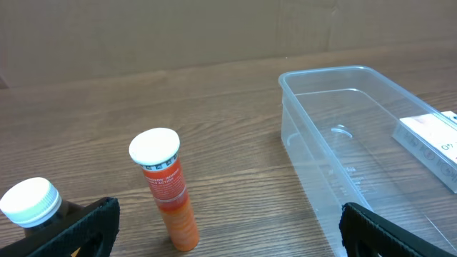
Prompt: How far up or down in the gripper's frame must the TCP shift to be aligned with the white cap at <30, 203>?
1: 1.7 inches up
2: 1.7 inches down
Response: 2

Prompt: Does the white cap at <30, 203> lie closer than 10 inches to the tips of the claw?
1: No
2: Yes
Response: 2

